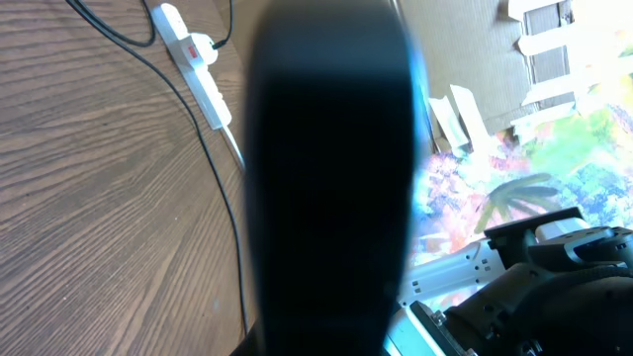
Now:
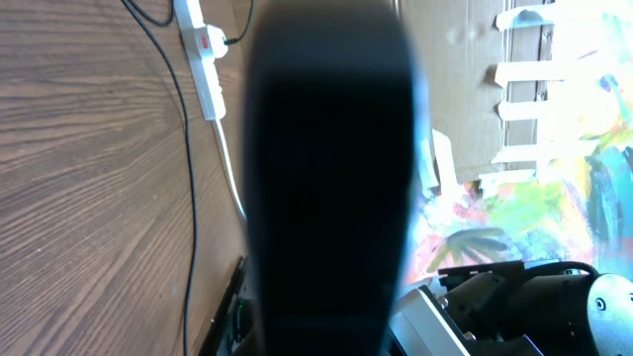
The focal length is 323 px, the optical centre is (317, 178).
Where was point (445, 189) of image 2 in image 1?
[477, 144]
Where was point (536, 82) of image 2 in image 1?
[557, 5]
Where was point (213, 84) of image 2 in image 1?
[212, 92]
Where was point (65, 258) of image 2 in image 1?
[94, 300]
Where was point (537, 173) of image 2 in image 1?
[577, 104]
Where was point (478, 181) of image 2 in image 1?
[511, 128]
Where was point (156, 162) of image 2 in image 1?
[170, 184]
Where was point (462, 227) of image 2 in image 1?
[503, 180]
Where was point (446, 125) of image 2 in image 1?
[464, 76]
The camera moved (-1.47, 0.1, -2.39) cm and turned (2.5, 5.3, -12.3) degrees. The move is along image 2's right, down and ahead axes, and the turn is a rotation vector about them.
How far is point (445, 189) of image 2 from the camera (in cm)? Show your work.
Match in image 1: (477, 144)
Lens distortion: small
Without the rotation = (477, 144) rotated by (-2.5, -5.3, 12.3) degrees = (443, 189)
Shift in x = 443 - 445 = -2 px, too small to triangulate
Estimated depth: about 109.0 cm
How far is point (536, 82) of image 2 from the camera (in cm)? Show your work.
Match in image 1: (557, 5)
Lens distortion: small
Without the rotation = (557, 5) rotated by (-2.5, -5.3, 12.3) degrees = (537, 80)
Shift in y = 80 - 82 = -2 px, too small to triangulate
Estimated depth: about 95.0 cm
